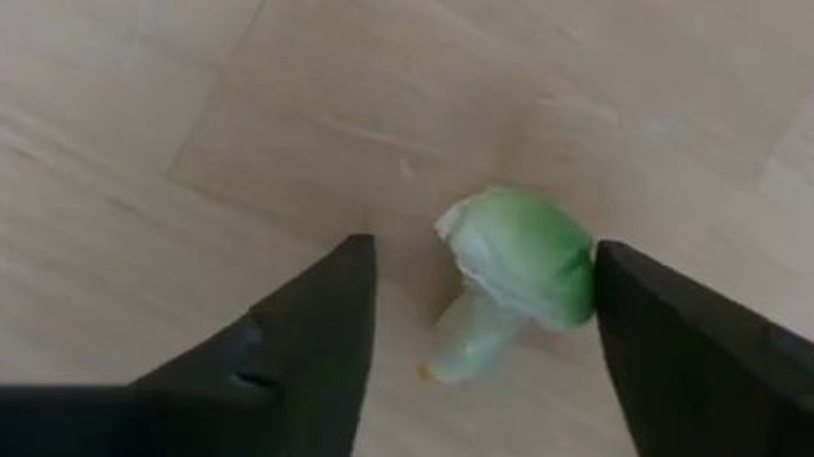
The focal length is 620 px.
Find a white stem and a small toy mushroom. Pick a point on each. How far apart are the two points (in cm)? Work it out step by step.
White stem: at (479, 325), depth ≈ 10.9 cm
Small toy mushroom: at (517, 243), depth ≈ 10.2 cm
Difference in the image plane ≈ 1.7 cm
Depth difference = 10.9 - 10.2 = 0.7 cm
Distance = √(difference in the image plane² + depth difference²) = √(1.7² + 0.7²) = 1.8 cm
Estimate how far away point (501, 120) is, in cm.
11.5
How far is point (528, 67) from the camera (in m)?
0.11
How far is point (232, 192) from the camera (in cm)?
10.5
